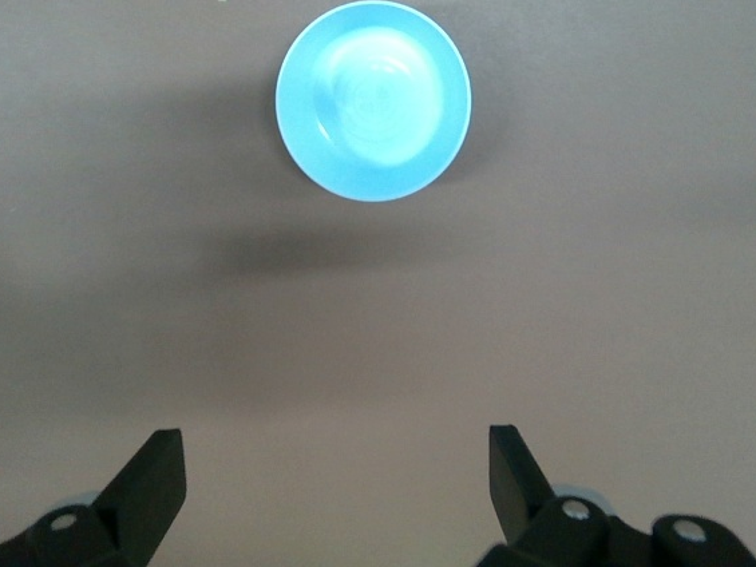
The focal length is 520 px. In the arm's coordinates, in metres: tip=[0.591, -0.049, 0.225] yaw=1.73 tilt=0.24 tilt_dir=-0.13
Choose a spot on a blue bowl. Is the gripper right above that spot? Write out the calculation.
Blue bowl: at (373, 100)
Where the gripper would land: (375, 218)
Error right in the image ≈ 0.000 m
Error up in the image ≈ 0.085 m
Image right, in the arm's axes = (cos(yaw), sin(yaw)) = (cos(1.73), sin(1.73)) = (-0.159, 0.987)
Image up, in the arm's axes = (-sin(yaw), cos(yaw)) = (-0.987, -0.159)
Move = error right · image right + error up · image up = 0.000 · (-0.159, 0.987) + 0.085 · (-0.987, -0.159) = (-0.084, -0.014) m
Target = tip + move = (0.591, -0.049) + (-0.084, -0.014) = (0.507, -0.063) m
Length of the move = √((-0.084)² + (-0.014)²) = 0.085 m
Lined up (within 0.02 m)? 0.085 ≥ 0.02, so no
